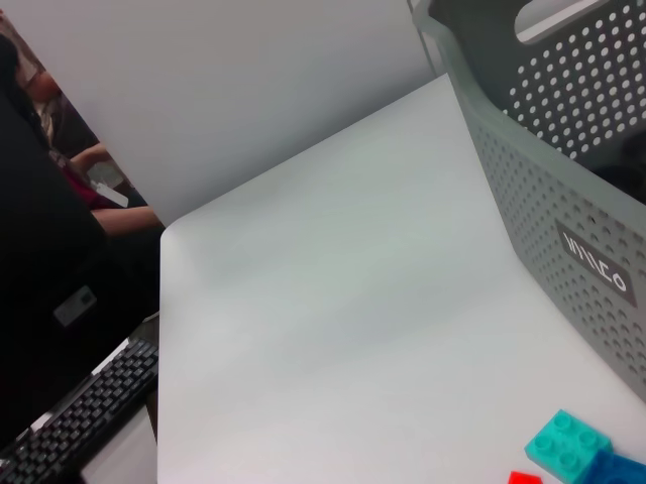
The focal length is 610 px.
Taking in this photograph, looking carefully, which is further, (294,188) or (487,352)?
(294,188)

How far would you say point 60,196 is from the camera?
0.72 meters

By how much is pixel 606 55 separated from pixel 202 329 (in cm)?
39.7

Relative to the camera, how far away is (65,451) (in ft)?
2.71

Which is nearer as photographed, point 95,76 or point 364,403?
point 364,403

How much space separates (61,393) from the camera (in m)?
0.79

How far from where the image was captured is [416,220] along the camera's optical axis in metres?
0.54

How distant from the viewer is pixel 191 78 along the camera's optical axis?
718 mm

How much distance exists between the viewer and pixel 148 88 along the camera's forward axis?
71.6cm

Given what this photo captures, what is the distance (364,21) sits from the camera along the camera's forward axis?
0.72 meters

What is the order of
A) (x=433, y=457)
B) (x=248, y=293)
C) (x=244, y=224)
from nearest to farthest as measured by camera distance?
(x=433, y=457)
(x=248, y=293)
(x=244, y=224)

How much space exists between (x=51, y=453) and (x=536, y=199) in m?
0.77

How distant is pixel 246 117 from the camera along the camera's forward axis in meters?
0.76

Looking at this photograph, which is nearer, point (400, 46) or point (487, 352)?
point (487, 352)

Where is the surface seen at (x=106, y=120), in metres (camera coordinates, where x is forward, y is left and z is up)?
(0.727, 0.263, 0.149)

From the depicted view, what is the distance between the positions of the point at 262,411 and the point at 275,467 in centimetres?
5.2

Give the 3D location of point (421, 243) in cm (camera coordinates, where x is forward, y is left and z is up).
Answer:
(51.5, -7.8, 0.2)

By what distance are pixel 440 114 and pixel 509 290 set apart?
0.29 meters

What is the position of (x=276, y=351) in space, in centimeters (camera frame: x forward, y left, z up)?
(49.4, 4.3, -8.5)

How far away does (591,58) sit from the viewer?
43.1 cm

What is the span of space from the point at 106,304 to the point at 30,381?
0.416 ft

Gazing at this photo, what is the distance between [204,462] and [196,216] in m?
0.37

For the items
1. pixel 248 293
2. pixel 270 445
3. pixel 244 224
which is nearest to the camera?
pixel 270 445
